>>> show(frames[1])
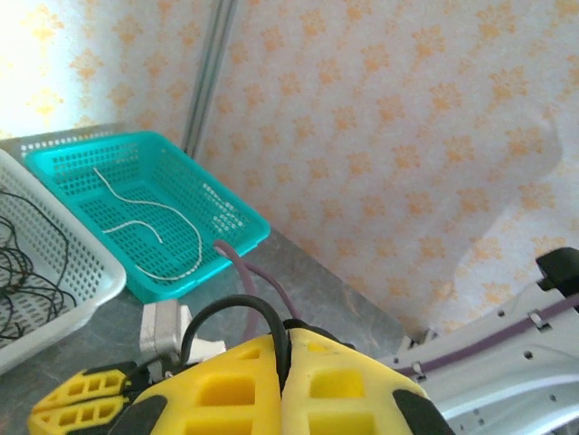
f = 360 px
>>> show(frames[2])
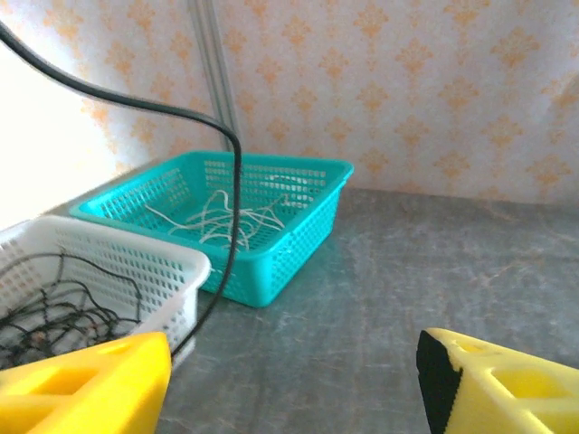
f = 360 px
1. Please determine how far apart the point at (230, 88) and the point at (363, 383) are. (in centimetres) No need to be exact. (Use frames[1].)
84
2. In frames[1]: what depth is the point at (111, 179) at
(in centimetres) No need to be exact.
71
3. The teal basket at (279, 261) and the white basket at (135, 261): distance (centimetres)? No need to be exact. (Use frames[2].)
17
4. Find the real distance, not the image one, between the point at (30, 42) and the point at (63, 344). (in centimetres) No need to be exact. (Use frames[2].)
41
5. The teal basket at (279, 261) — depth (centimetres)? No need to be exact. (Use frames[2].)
41
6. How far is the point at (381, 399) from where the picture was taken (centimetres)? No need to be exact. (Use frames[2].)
31
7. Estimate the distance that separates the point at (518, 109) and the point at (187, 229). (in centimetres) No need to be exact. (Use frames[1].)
61
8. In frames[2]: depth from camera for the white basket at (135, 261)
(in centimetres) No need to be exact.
41
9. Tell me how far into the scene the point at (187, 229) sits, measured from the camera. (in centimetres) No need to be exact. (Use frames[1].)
71
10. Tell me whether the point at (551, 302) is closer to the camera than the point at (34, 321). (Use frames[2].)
Yes.
